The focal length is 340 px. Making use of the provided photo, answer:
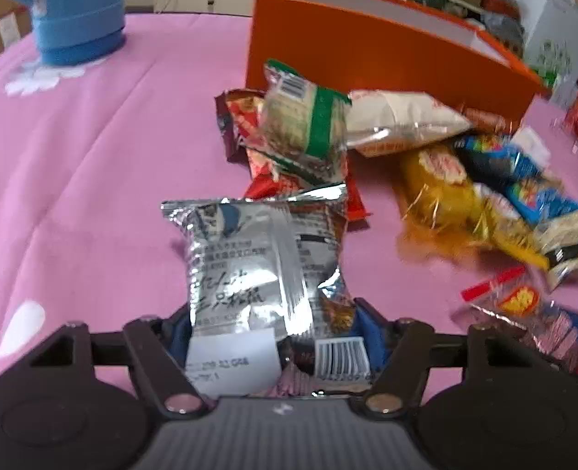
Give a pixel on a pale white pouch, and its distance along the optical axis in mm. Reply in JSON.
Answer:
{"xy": [399, 117], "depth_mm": 216}

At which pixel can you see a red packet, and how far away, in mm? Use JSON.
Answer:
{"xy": [270, 186], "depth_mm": 193}

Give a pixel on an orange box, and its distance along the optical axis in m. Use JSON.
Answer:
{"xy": [367, 39], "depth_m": 0.246}

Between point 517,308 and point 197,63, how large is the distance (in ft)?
1.252

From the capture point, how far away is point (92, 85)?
29.2 cm

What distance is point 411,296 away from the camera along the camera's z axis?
194 millimetres

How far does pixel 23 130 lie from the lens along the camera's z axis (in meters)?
0.233

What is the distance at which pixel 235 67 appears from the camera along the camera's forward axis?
348 mm

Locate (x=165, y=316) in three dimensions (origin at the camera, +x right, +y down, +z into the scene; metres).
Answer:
(-0.062, 0.041, 0.162)

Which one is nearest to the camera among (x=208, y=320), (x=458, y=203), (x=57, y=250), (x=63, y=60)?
(x=208, y=320)

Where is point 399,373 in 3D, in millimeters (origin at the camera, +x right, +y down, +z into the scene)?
(26, 33, 73)

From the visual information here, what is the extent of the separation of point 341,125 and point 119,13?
1.124 ft

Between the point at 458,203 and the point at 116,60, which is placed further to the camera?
the point at 116,60

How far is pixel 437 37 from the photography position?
0.236 metres

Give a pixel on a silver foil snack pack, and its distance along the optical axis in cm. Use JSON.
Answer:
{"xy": [257, 264], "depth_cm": 12.8}

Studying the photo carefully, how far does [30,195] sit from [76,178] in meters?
0.038

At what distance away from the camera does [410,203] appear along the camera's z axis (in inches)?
9.10

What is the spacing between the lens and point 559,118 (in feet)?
1.738

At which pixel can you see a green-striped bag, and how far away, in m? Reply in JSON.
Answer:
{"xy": [303, 122], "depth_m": 0.189}

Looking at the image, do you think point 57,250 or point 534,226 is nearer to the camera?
point 57,250

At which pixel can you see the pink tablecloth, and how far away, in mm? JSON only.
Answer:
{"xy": [59, 135], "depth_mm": 234}

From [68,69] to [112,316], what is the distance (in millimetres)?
336

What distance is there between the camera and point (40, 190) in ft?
0.639
